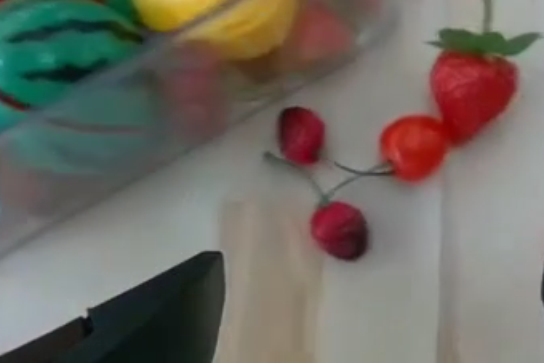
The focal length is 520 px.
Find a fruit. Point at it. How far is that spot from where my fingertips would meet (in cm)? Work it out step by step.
Where the fingertips would meet: at (386, 275), depth ≈ 11.0 cm
Fruit: at (474, 74), depth ≈ 18.1 cm
Forward = object depth − fingertip depth = 18.1 − 11.0 = 7.1 cm
Right of the fingertips ≈ 3.7 cm
Down from the fingertips ≈ -5.8 cm
Total distance = √(forward² + right² + down²) = √(7.1² + 3.7² + (-5.8)²) = 9.9 cm
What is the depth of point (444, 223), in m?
0.197
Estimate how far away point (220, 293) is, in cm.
10.6
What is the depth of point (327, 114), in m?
0.209
